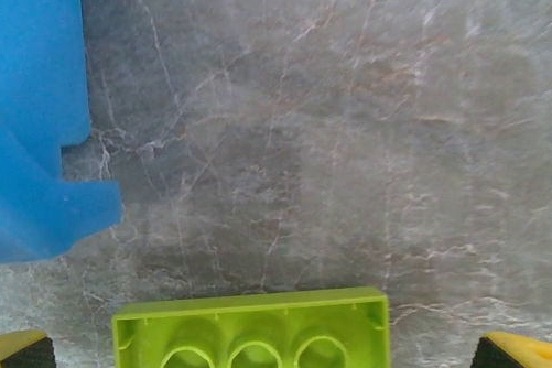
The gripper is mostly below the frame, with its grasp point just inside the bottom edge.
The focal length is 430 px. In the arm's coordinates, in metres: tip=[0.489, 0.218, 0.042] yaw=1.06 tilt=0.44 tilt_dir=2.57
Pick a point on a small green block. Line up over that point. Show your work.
Small green block: at (295, 363)
Where the gripper would land: (262, 336)
Gap right in the picture ≈ 0.008 m
Gap up in the picture ≈ -0.006 m
Picture right, in the arm's axes = (cos(yaw), sin(yaw)) = (cos(1.06), sin(1.06)) = (0.489, 0.872)
Picture up, in the arm's axes = (-sin(yaw), cos(yaw)) = (-0.872, 0.489)
Move = gap right * picture right + gap up * picture up = 0.008 * (0.489, 0.872) + (-0.006) * (-0.872, 0.489) = (0.009, 0.004) m
New position = tip + move = (0.489, 0.218) + (0.009, 0.004) = (0.498, 0.222) m
Distance to move = sqrt(0.009^2 + 0.004^2) = 0.010 m
Lined up already (within 0.02 m)? 0.010 < 0.02, so yes
